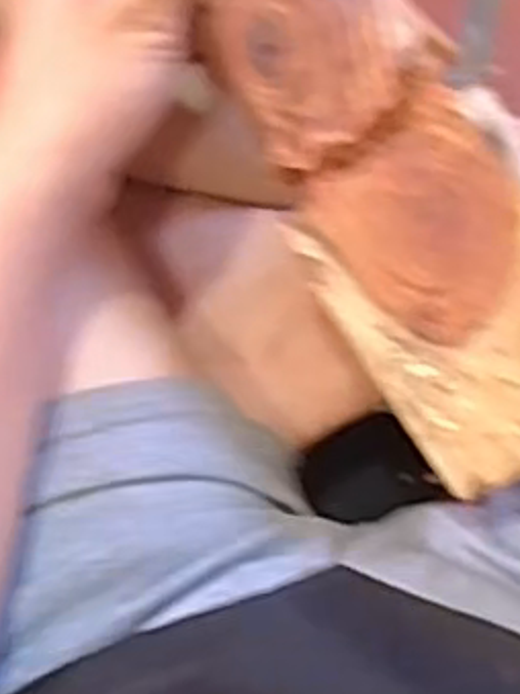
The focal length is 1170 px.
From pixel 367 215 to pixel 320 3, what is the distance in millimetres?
70

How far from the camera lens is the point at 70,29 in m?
0.38

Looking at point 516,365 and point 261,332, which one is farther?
point 261,332

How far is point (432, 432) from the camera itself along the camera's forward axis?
38.9cm

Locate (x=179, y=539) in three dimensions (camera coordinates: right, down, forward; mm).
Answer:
(-27, 64, 393)

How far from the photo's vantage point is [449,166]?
36.9 centimetres

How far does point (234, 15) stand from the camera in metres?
0.38

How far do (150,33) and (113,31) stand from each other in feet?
0.04

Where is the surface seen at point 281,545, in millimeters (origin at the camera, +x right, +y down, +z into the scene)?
(8, 70, 410)

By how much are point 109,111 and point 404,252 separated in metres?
0.10

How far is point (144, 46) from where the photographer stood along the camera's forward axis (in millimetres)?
380

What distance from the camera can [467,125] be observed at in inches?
14.40

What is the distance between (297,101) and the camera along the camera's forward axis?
387 mm

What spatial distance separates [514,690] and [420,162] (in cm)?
16.4

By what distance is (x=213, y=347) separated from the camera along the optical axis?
1.511 feet

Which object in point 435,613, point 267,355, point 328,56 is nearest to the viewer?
point 435,613

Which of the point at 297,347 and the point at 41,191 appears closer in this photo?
the point at 41,191

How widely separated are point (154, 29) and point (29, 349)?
0.362 feet

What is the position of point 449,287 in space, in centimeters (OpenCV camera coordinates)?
(6.1, -1.9, 37.6)

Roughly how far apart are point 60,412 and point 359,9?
6.48 inches

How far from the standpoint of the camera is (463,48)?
0.59 meters

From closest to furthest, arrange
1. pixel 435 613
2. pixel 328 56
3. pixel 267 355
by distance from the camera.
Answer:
pixel 435 613, pixel 328 56, pixel 267 355
